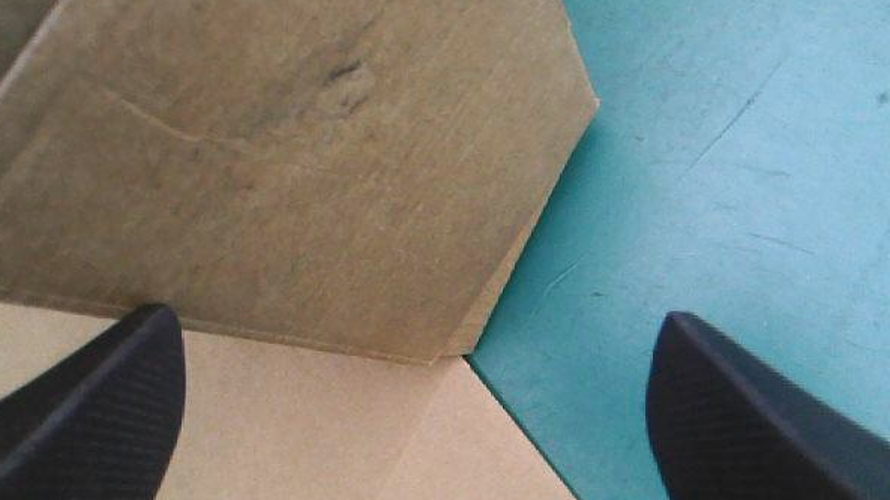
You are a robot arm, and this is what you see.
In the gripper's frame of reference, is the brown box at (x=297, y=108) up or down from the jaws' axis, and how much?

Move the gripper 3.8 cm up.

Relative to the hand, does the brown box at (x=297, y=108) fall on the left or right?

Pretty sure it's left.

